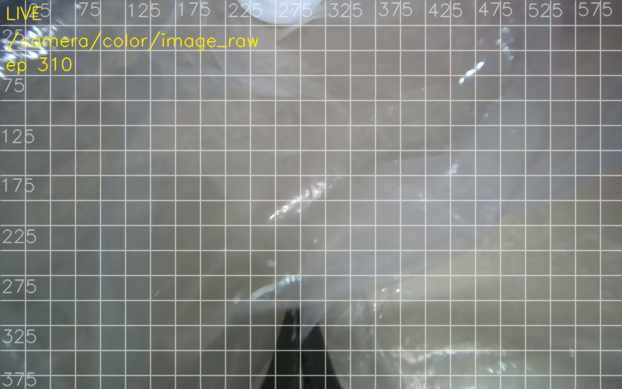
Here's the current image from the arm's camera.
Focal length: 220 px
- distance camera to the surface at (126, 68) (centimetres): 12.7
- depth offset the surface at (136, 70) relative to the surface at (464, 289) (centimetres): 2.8
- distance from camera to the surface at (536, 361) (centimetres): 9.1
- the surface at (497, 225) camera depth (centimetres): 10.2
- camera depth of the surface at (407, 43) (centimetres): 11.2
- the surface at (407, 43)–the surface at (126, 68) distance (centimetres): 15.9
